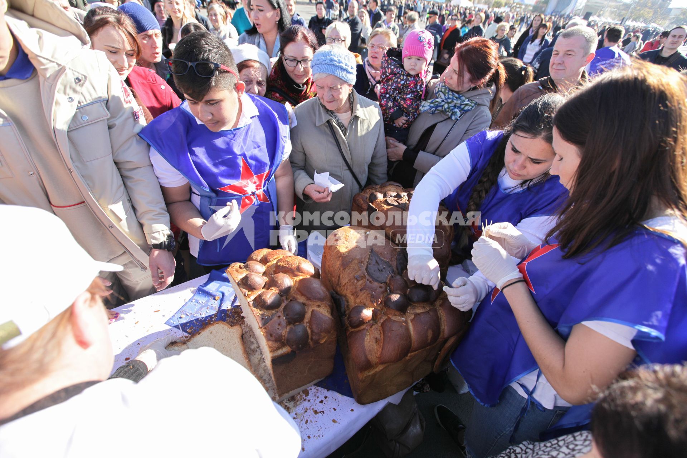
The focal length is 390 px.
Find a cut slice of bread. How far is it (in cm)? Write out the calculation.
Position in the image: (233, 348)
Edge pixels: (200, 330), (282, 396)
Apparent span = sqrt((282 - 200)^2 + (396 - 330)^2) = 105 px
Real span: about 27.8 cm
Depth = focal length * real span / apparent span = 390 * 27.8 / 105 = 103.3 cm
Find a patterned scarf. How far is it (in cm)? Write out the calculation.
Position in the image: (448, 103)
Edge pixels: (423, 101), (476, 106)
Apparent span = sqrt((476 - 423)^2 + (106 - 101)^2) = 53 px
Real span: about 21.0 cm
Depth = focal length * real span / apparent span = 390 * 21.0 / 53 = 154.5 cm
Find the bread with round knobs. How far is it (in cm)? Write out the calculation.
Position in the image: (384, 313)
Edge pixels: (350, 226), (413, 382)
Apparent span = sqrt((413 - 350)^2 + (382 - 226)^2) = 168 px
Real span: about 42.6 cm
Depth = focal length * real span / apparent span = 390 * 42.6 / 168 = 98.9 cm
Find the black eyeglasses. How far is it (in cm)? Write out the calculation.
Position in the image: (197, 68)
Edge pixels: (167, 65), (235, 72)
Apparent span = sqrt((235 - 167)^2 + (72 - 65)^2) = 68 px
Real span: about 18.5 cm
Depth = focal length * real span / apparent span = 390 * 18.5 / 68 = 106.1 cm
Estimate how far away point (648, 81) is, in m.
0.669
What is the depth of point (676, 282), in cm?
65.5
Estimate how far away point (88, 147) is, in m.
1.054
